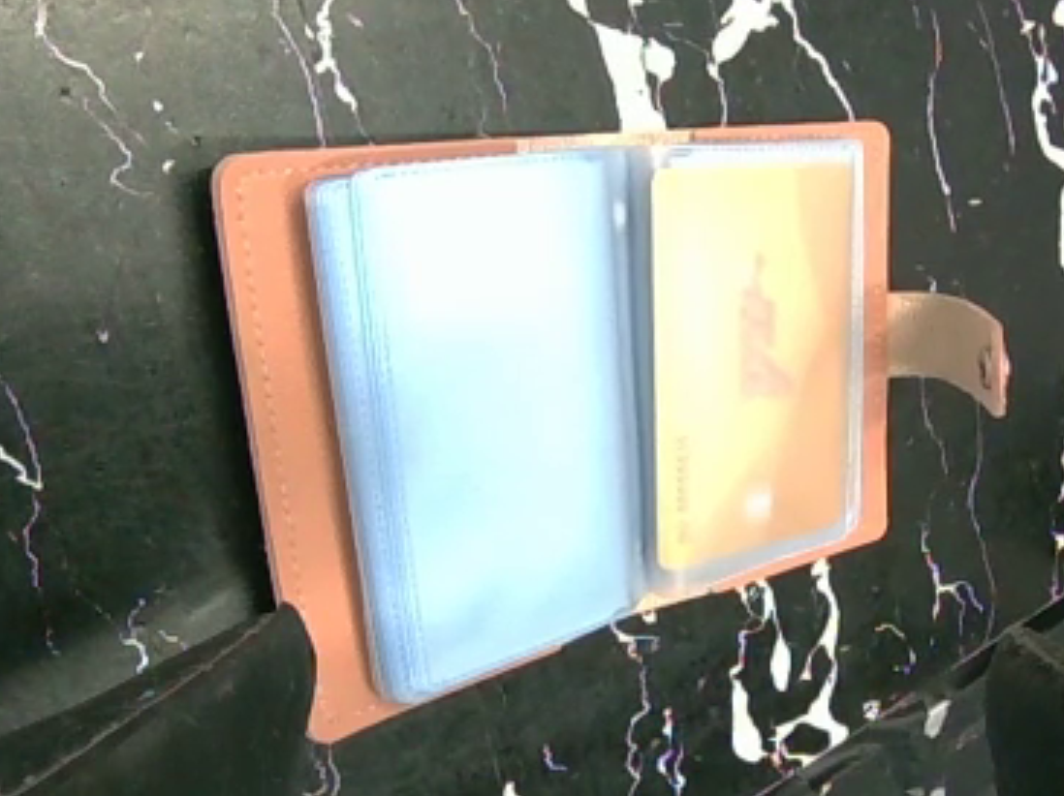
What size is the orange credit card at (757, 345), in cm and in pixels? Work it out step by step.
Actual span ~ 9.1 cm
Edges: (757, 152), (757, 562)
Span in the image = 562 - 152 = 410 px
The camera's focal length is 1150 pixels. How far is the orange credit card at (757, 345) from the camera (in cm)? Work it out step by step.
Distance = focal length * actual span / span in the image = 1150 * 9.1 / 410 = 25.5 cm
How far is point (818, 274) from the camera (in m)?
0.26
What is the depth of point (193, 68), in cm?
18.2
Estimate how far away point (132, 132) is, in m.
0.18
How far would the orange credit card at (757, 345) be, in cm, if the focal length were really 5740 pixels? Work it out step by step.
Distance = focal length * actual span / span in the image = 5740 * 9.1 / 410 = 127.4 cm
